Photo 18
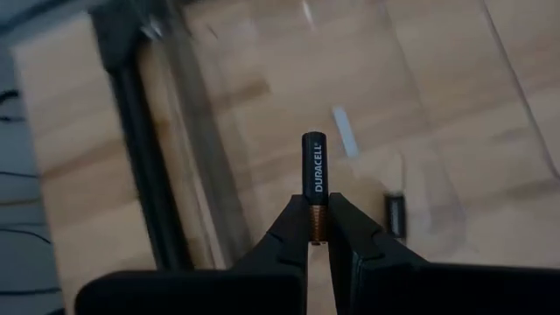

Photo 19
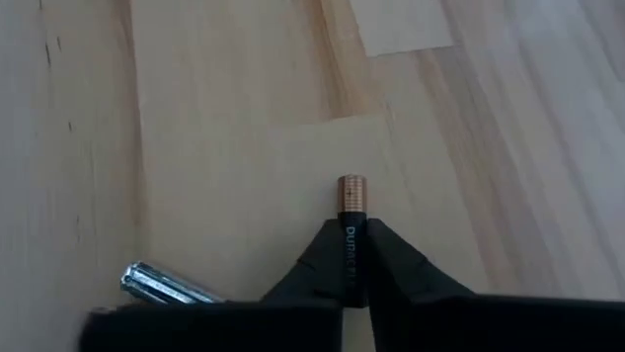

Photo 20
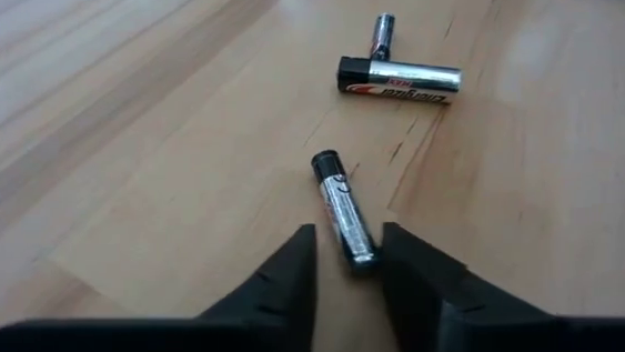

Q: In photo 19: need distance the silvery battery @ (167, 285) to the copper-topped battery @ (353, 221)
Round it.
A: 0.06 m
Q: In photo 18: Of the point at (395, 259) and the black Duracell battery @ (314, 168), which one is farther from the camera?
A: The black Duracell battery @ (314, 168)
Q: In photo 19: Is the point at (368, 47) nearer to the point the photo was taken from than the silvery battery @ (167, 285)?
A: No
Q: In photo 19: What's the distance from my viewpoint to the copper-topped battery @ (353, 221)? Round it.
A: 0.10 m
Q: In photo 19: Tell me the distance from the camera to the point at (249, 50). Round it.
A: 0.13 m
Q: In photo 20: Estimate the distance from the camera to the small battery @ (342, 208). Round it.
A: 0.11 m
